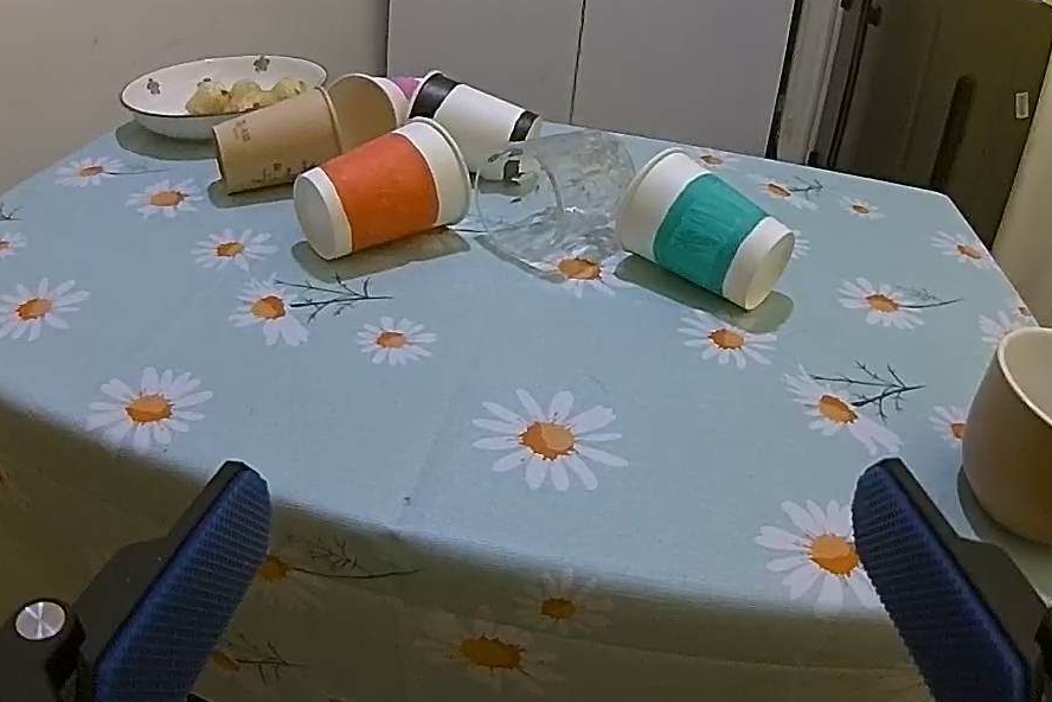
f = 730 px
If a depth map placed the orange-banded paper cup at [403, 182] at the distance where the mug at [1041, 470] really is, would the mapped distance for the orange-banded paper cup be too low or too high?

too low

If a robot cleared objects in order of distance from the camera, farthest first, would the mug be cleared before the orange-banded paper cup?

no

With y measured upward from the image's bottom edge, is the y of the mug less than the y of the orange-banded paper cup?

yes

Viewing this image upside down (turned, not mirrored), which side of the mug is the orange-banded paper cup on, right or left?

right

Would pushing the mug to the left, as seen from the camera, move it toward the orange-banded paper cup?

yes

